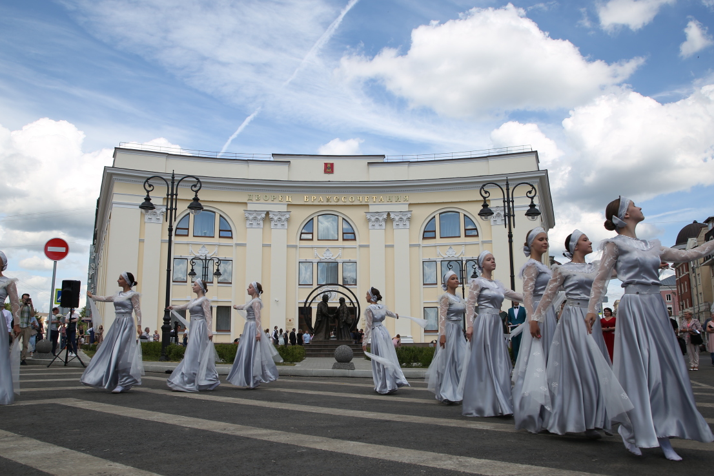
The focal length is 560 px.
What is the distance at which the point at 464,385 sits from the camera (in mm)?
7298

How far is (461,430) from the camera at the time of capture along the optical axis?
5.76m

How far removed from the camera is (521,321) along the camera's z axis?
1260 centimetres

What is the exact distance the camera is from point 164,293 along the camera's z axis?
39.0m

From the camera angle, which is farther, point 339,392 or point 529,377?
point 339,392

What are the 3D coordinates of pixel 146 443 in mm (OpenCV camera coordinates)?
(-1850, 1801, 4852)

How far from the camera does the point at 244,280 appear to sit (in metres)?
41.3

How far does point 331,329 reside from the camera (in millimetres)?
30840

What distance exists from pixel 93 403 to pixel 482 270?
5774 millimetres

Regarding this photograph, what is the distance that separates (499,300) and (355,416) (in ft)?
8.63

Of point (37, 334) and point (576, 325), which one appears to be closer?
point (576, 325)

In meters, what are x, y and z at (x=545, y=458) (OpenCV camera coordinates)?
(1.44, 1.70, 4.30)

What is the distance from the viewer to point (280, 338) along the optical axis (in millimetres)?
38840

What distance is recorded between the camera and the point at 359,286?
4261cm

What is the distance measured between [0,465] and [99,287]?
174 ft

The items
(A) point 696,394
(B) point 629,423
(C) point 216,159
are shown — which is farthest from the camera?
(C) point 216,159

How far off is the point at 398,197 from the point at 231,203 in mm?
12746

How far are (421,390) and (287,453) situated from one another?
279 inches

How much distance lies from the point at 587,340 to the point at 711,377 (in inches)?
422

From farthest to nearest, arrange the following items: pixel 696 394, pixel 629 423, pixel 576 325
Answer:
pixel 696 394
pixel 576 325
pixel 629 423

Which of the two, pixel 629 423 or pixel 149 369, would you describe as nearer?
pixel 629 423

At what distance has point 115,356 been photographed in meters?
9.29

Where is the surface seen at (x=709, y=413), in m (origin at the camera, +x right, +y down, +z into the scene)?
(4.27, 2.13, 6.82)
